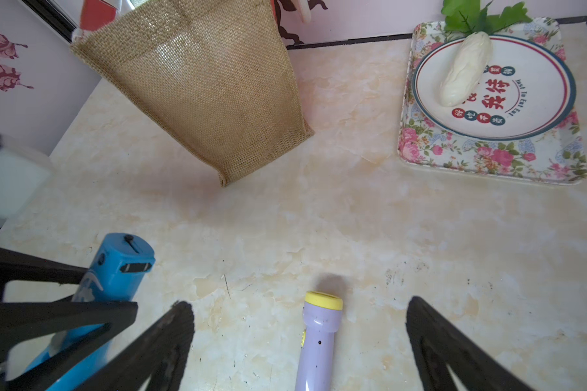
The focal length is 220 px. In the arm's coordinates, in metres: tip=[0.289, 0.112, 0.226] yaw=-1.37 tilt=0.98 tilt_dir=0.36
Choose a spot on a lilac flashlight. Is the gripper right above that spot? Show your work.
Lilac flashlight: pixel (323, 306)
Where the gripper would land: (336, 314)
Offset right in the picture: about -0.014 m
Offset up in the picture: about 0.008 m
Picture right, in the arm's axes = (cos(yaw), sin(yaw)) = (cos(-1.37), sin(-1.37)) = (0.199, -0.980)
Picture up, in the arm's axes = (-sin(yaw), cos(yaw)) = (0.980, 0.199)
Move = offset right * picture right + offset up * picture up = -0.014 * (0.199, -0.980) + 0.008 * (0.980, 0.199) = (0.005, 0.015) m
New position = tip + move = (0.289, 0.112) + (0.005, 0.015) = (0.294, 0.127) m
Distance to move = sqrt(0.005^2 + 0.015^2) = 0.016 m
Lined up (within 0.02 m)? 0.016 < 0.02, so yes
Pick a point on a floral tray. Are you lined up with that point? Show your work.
Floral tray: pixel (545, 158)
Where the gripper would land: (336, 314)
Offset right in the picture: about 0.290 m
Offset up in the picture: about 0.174 m
Picture right, in the arm's axes = (cos(yaw), sin(yaw)) = (cos(-1.37), sin(-1.37)) = (0.199, -0.980)
Picture up, in the arm's axes = (-sin(yaw), cos(yaw)) = (0.980, 0.199)
Move = offset right * picture right + offset up * picture up = 0.290 * (0.199, -0.980) + 0.174 * (0.980, 0.199) = (0.228, -0.250) m
New position = tip + move = (0.289, 0.112) + (0.228, -0.250) = (0.517, -0.138) m
Distance to move = sqrt(0.228^2 + (-0.250)^2) = 0.338 m
Lined up (within 0.02 m)? 0.338 >= 0.02, so no
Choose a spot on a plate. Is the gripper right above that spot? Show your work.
Plate: pixel (521, 99)
Where the gripper would land: (336, 314)
Offset right in the picture: about 0.294 m
Offset up in the picture: about 0.264 m
Picture right, in the arm's axes = (cos(yaw), sin(yaw)) = (cos(-1.37), sin(-1.37)) = (0.199, -0.980)
Picture up, in the arm's axes = (-sin(yaw), cos(yaw)) = (0.980, 0.199)
Move = offset right * picture right + offset up * picture up = 0.294 * (0.199, -0.980) + 0.264 * (0.980, 0.199) = (0.317, -0.236) m
New position = tip + move = (0.289, 0.112) + (0.317, -0.236) = (0.606, -0.124) m
Distance to move = sqrt(0.317^2 + (-0.236)^2) = 0.395 m
Lined up (within 0.02 m)? 0.395 >= 0.02, so no
